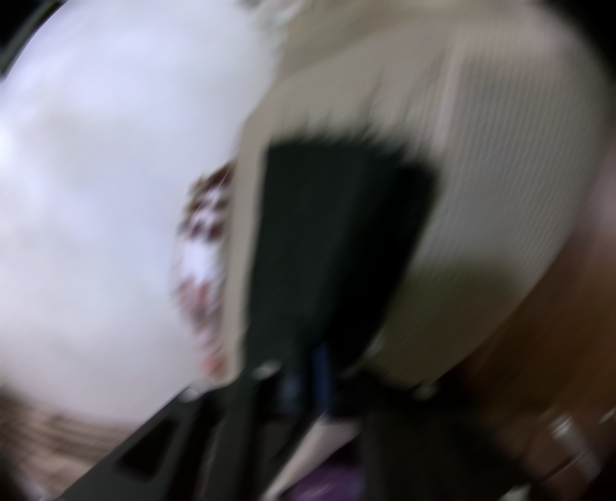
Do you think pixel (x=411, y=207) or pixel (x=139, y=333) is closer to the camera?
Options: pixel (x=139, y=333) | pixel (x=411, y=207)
pixel (x=411, y=207)
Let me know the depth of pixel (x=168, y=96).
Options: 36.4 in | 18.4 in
18.4 in
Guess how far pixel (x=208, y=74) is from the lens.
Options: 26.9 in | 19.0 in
19.0 in
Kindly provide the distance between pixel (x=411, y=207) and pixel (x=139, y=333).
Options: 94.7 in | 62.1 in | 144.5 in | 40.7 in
40.7 in
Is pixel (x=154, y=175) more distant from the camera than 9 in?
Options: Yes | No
Yes
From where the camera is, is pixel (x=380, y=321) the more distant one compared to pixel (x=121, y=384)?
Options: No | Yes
No
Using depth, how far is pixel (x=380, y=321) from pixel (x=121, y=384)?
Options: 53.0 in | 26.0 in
53.0 in
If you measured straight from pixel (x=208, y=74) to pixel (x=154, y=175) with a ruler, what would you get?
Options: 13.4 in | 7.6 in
13.4 in
